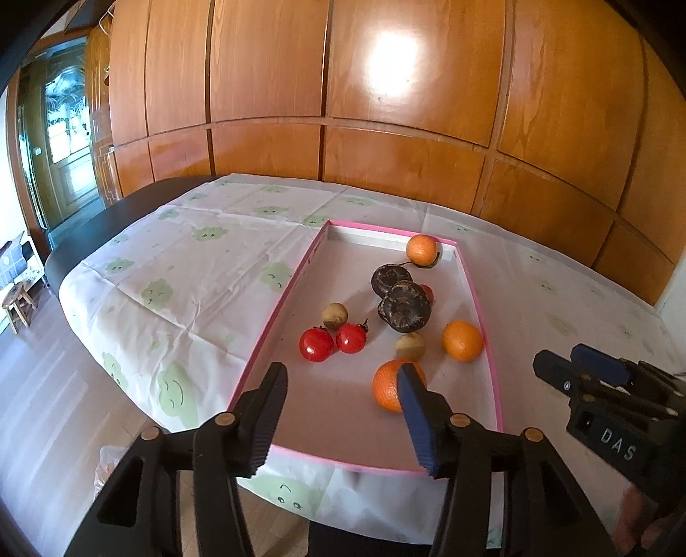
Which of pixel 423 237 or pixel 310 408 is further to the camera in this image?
pixel 423 237

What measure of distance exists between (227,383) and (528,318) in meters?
0.353

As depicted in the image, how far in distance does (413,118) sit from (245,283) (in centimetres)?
47.3

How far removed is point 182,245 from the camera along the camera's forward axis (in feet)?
1.166

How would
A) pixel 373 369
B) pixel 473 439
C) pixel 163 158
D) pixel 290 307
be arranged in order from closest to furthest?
pixel 473 439, pixel 373 369, pixel 290 307, pixel 163 158

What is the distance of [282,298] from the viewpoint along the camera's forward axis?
9.14 inches

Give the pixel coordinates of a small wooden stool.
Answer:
[17,300]

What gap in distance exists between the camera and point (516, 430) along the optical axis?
168 mm

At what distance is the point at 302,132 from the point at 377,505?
2.260ft

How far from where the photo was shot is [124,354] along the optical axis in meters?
0.204

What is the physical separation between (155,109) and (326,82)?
0.674 metres

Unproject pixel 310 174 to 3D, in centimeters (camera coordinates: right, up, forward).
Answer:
(-7.8, 31.4, 60.8)

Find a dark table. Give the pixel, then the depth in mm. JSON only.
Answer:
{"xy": [129, 214], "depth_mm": 470}

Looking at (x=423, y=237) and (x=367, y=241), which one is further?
(x=367, y=241)

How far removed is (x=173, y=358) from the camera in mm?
204

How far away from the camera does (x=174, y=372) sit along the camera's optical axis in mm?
195

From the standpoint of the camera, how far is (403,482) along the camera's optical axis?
5.83 inches

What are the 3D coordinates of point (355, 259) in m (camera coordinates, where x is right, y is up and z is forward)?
(0.018, 0.051, 0.334)

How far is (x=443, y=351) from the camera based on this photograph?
0.757 feet

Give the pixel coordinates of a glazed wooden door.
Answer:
(64, 142)
